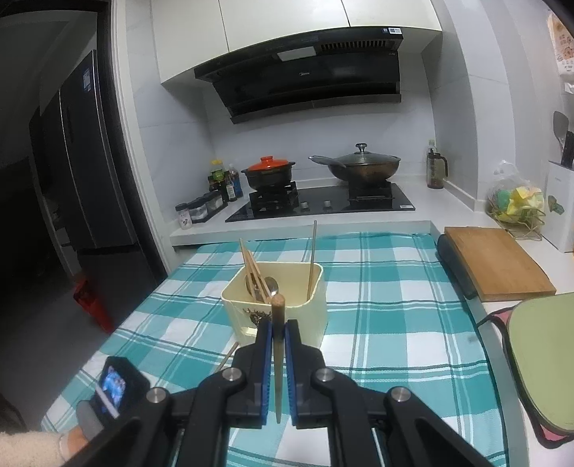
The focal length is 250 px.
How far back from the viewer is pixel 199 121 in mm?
1233

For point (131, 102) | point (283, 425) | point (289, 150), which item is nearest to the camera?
point (283, 425)

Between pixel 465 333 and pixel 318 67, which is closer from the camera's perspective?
pixel 465 333

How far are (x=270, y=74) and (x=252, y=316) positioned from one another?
41.83 inches

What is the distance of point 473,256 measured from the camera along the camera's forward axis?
0.432m

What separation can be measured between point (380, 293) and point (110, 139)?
1112mm

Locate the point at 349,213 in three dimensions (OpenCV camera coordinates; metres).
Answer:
(0.224, -0.075, 0.858)

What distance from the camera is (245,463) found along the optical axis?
0.213 metres

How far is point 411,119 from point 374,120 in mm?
202

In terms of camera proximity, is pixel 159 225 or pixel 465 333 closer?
pixel 465 333

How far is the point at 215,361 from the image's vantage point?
0.401 metres

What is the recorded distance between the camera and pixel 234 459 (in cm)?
22.0

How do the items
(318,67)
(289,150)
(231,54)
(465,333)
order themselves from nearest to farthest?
(465,333) → (231,54) → (318,67) → (289,150)

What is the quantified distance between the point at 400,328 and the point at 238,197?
3.815 ft

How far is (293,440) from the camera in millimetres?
245

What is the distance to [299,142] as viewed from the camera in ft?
4.156

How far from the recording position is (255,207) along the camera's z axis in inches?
42.18

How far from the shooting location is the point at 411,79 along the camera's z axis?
0.970m

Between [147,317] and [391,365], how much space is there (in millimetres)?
591

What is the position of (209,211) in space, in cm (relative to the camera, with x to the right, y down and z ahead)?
(-36.9, -11.0, 113.2)

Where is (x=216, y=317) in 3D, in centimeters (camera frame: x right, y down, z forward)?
(-16.2, 19.1, 52.6)

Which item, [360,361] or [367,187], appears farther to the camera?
[367,187]

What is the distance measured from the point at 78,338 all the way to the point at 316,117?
2478 mm
